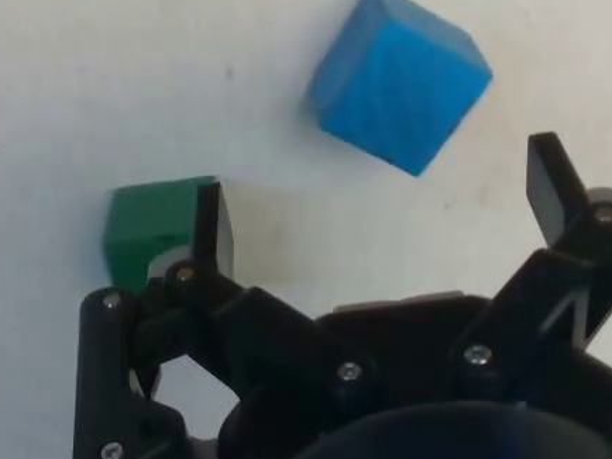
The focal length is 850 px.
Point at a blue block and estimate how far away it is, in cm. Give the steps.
Position in the image: (402, 73)
Edges: (358, 147), (438, 18)
Span in the image = sqrt((438 - 358)^2 + (147 - 18)^2) = 152 px
Real span ≈ 6.1 cm
Distance from the camera = focal length * real span / span in the image = 850 * 6.1 / 152 = 34.1 cm
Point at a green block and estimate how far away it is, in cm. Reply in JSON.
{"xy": [167, 221], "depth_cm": 37.1}
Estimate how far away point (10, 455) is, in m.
0.503
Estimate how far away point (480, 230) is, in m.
0.419
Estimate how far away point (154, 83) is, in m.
0.374
